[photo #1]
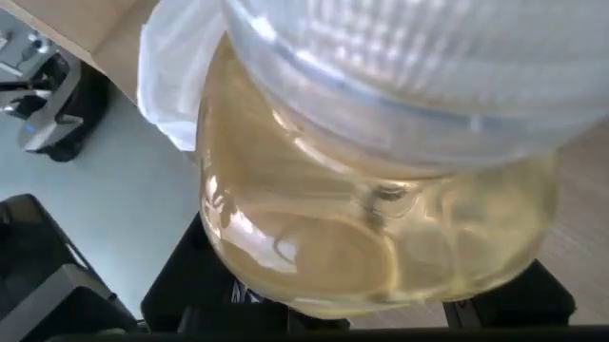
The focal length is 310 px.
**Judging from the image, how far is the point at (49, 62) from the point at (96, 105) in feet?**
1.5 ft

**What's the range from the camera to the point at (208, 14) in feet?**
1.5 ft

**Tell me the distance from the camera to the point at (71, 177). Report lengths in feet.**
5.9 ft

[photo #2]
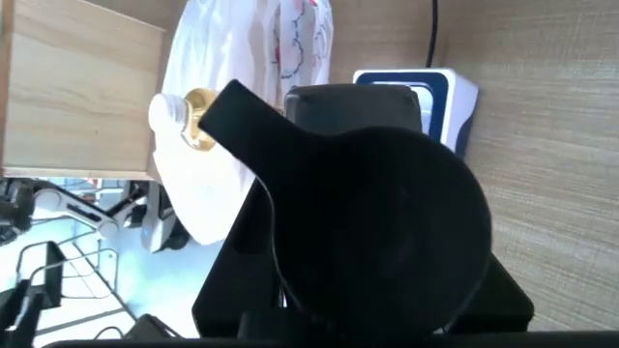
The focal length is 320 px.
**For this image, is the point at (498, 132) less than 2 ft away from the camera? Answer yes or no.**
yes

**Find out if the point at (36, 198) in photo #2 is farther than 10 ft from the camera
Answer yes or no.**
no

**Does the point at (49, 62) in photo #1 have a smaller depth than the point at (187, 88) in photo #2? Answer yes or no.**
no

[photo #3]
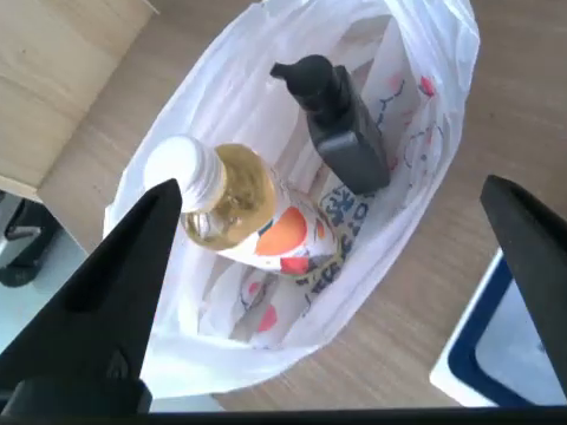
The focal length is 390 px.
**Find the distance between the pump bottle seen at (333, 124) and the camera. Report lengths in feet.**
0.9 ft

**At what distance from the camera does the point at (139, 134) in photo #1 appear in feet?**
5.7 ft

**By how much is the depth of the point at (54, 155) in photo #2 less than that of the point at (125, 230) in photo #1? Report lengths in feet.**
3.1 ft

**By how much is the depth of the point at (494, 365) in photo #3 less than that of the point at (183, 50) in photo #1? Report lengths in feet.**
0.8 ft

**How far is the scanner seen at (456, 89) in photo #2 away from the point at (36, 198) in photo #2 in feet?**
6.6 ft

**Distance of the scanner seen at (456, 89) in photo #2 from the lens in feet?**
0.8 ft

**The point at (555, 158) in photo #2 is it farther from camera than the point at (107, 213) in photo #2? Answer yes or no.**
no

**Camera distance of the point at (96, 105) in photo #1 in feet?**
5.9 ft

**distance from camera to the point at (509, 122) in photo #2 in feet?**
0.9 ft

